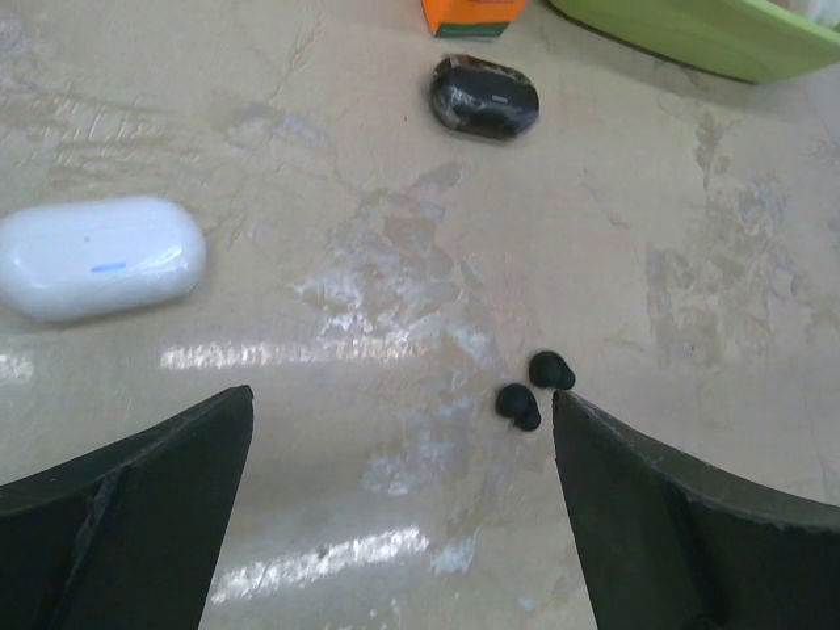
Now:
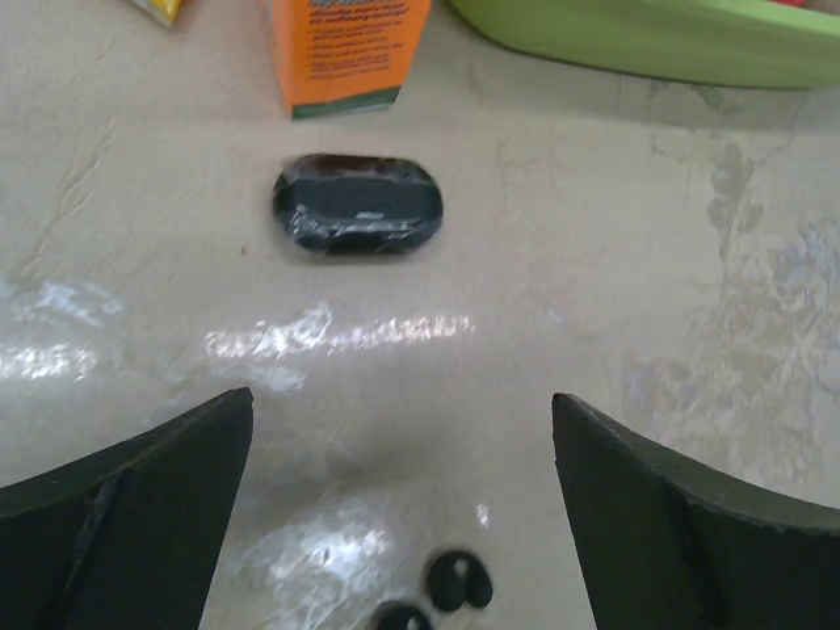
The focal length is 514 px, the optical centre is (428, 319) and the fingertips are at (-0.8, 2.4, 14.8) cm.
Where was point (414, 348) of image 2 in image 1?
[515, 206]
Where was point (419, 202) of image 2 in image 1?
[528, 97]
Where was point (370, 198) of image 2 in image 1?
[500, 87]
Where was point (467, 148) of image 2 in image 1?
[542, 79]
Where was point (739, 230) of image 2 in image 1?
[715, 171]
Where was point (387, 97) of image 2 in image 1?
[497, 32]
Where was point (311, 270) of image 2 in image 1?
[448, 140]
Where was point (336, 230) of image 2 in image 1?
[480, 103]
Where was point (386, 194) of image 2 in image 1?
[509, 87]
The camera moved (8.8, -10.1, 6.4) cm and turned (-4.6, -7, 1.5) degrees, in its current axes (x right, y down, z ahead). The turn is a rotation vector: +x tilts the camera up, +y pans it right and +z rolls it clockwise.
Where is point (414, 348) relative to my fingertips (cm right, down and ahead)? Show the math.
Same point in image 1: (515, 206)
Lens distortion: small
With the camera's turn undone = (515, 206) rotated by (4.6, 7, -1.5) degrees = (580, 155)
Parallax in y = 155 - 348 = -193 px
Pixels from centre = 155 - 319 = -164 px
Depth = (focal length * move down - pixels from centre * move ahead) / parallax = (514 * (-10.1) - (-164) * 6.4) / (-193) = (-5191.4 - (-1049.6)) / (-193) = -4141.8 / (-193) = 21.5 cm
Right of the camera = (x - centre x) * depth / focal length = (414 - 428) * 21.5 / 514 = -0.6 cm
Down from the camera = (y - centre y) * depth / focal length = (348 - 319) * 21.5 / 514 = 1.2 cm
From the fingertips = (right, down, depth) - fingertips = (-0.6, 1.2, 21.5) - (-0.8, 2.4, 14.8) = (0.2, -1.2, 6.7) cm
Would the fingertips close on that exact spot? no
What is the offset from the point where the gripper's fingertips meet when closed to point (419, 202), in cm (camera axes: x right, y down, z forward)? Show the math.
Same point in image 1: (528, 97)
Lens distortion: small
With the camera's turn undone = (528, 97) rotated by (4.6, 7, -1.5) degrees = (594, 34)
Parallax in x = 594 - 419 = 175 px
Pixels from centre = 594 - 428 = 166 px
Depth = (focal length * move right - pixels from centre * move ahead) / parallax = (514 * 8.8 - 166 * 6.4) / 175 = (4523.2 - 1062.4) / 175 = 3460.8 / 175 = 19.8 cm
Right of the camera = (x - centre x) * depth / focal length = (419 - 428) * 19.8 / 514 = -0.3 cm
Down from the camera = (y - centre y) * depth / focal length = (202 - 319) * 19.8 / 514 = -4.5 cm
From the fingertips = (right, down, depth) - fingertips = (-0.3, -4.5, 19.8) - (-0.8, 2.4, 14.8) = (0.5, -6.9, 5.0) cm
Would the fingertips close on that exact spot? no
